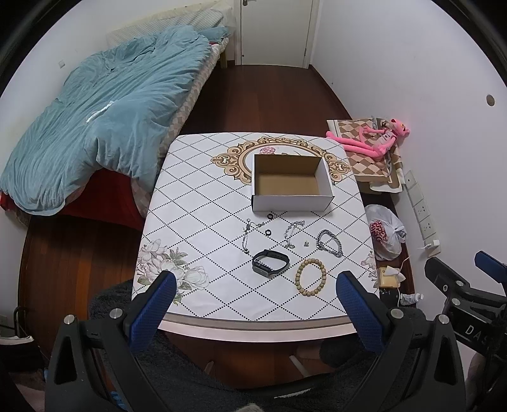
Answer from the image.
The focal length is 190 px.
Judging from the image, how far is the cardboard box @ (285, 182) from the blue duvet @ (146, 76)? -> 79.0 centimeters
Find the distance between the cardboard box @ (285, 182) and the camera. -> 49.5 centimeters
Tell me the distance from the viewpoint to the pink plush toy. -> 73.1 centimeters
